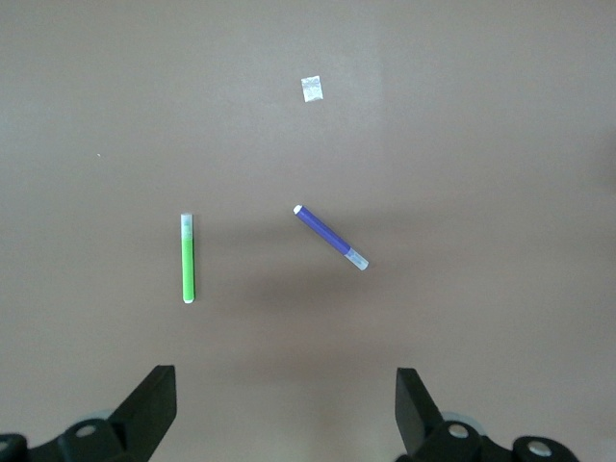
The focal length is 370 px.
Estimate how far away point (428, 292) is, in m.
0.552
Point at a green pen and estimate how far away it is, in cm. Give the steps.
Position in the image: (187, 217)
Endpoints: (186, 214), (188, 302)
Span in pixels = √((188 - 186)² + (302 - 214)²) = 88 px
True span ≈ 13.2 cm
Depth = focal length × true span / span in pixels = 370 × 13.2 / 88 = 55.5 cm
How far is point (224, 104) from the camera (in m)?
0.491
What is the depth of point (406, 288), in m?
0.551
